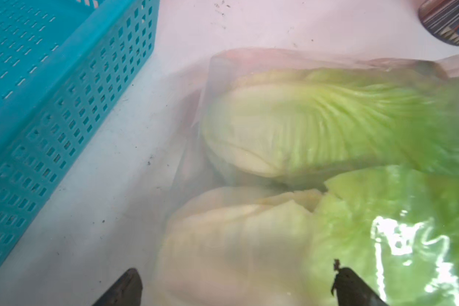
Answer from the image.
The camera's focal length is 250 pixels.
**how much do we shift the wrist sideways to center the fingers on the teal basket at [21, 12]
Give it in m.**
left 0.234m

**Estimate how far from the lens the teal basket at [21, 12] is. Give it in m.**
0.267m

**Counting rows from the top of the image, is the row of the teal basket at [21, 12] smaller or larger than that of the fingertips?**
smaller

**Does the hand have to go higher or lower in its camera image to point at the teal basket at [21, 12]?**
up

